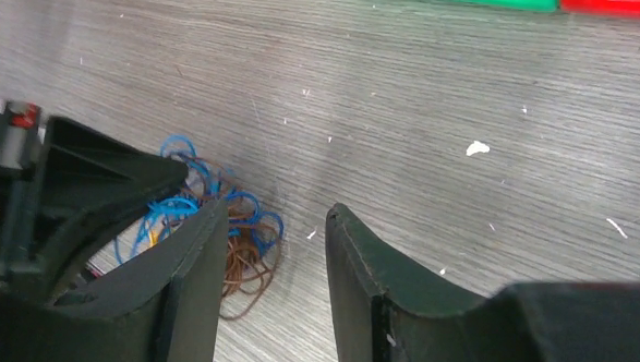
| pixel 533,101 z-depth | 22.0 cm |
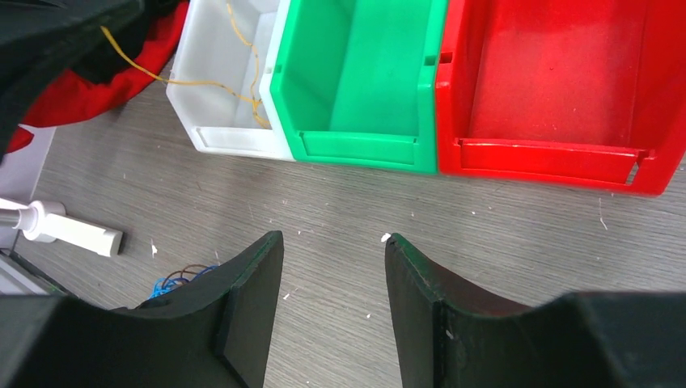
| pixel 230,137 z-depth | 31.8 cm |
